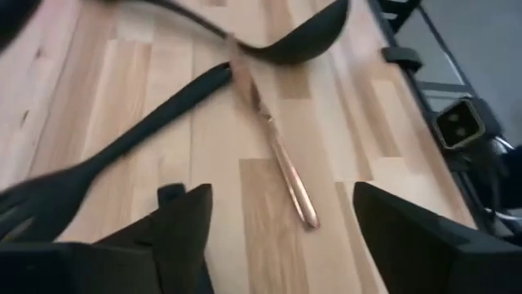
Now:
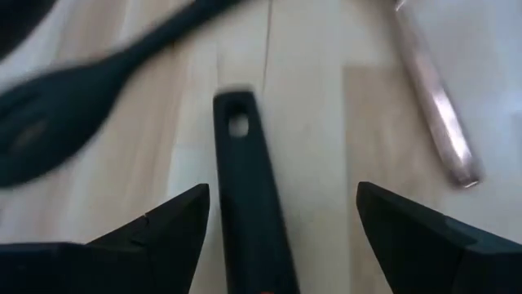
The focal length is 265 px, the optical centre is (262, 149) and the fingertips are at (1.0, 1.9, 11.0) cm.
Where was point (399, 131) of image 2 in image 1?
[274, 200]
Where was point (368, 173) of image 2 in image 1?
[257, 230]
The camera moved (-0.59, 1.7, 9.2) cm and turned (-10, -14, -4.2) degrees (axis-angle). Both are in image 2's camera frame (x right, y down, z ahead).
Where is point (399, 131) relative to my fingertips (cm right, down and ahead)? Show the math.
Same point in image 1: (274, 200)
Lens distortion: small
Corrected for the turn = (274, 200) rotated by (10, 14, 4.2) degrees = (338, 157)
Disparity in x = 338 - 399 = -61 px
Pixels from centre = 338 - 262 = 76 px
Depth = (focal length · move right - pixels from centre · move ahead) / disparity = (265 · (-0.59) - 76 · 9.2) / (-61) = (-156.35 - 699.2) / (-61) = -855.55 / (-61) = 14.0 cm
Right of the camera = (x - centre x) · depth / focal length = (399 - 262) · 14.0 / 265 = 7.2 cm
Down from the camera = (y - centre y) · depth / focal length = (131 - 149) · 14.0 / 265 = -1.0 cm
Offset = (right, down, depth) - fingertips = (7.2, -1.0, 14.0) - (1.0, 1.9, 11.0) = (6.2, -2.9, 3.0) cm
Between the fingers? no
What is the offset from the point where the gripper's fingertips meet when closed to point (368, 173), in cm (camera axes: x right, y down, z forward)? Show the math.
Same point in image 1: (257, 230)
Lens distortion: small
Corrected for the turn = (257, 230) rotated by (10, 14, 4.2) degrees = (318, 184)
Disparity in x = 318 - 368 = -50 px
Pixels from centre = 318 - 262 = 56 px
Depth = (focal length · move right - pixels from centre · move ahead) / disparity = (265 · (-0.59) - 56 · 9.2) / (-50) = (-156.35 - 515.2) / (-50) = -671.55 / (-50) = 13.4 cm
Right of the camera = (x - centre x) · depth / focal length = (368 - 262) · 13.4 / 265 = 5.4 cm
Down from the camera = (y - centre y) · depth / focal length = (173 - 149) · 13.4 / 265 = 1.2 cm
Offset = (right, down, depth) - fingertips = (5.4, 1.2, 13.4) - (1.0, 1.9, 11.0) = (4.4, -0.7, 2.4) cm
Between the fingers? no
